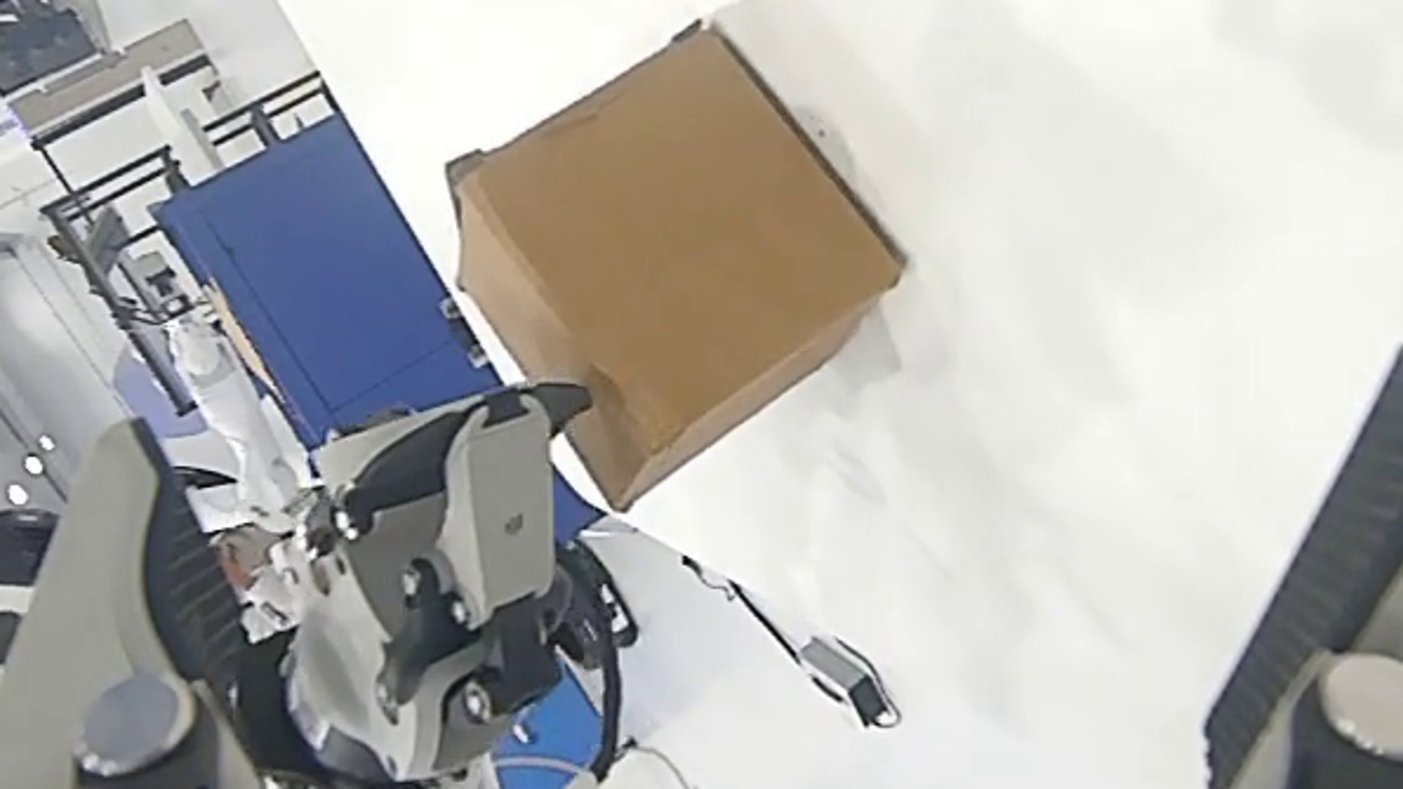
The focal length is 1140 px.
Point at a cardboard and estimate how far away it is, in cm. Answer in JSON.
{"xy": [662, 246], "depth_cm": 27.1}
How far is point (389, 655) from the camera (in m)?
0.271
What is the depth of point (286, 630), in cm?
32.1
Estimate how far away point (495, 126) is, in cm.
50.5
